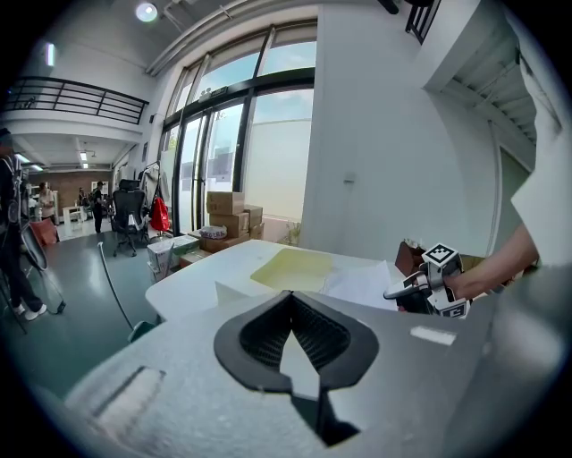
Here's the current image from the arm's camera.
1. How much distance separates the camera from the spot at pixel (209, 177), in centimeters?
In this image, the depth of the spot at pixel (209, 177) is roughly 185.4cm.
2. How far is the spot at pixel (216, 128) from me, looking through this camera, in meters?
In this image, the depth of the spot at pixel (216, 128) is roughly 1.730m.
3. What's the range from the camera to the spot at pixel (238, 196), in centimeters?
In camera coordinates, the spot at pixel (238, 196) has a depth of 103.0cm.
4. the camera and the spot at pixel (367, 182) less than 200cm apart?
yes
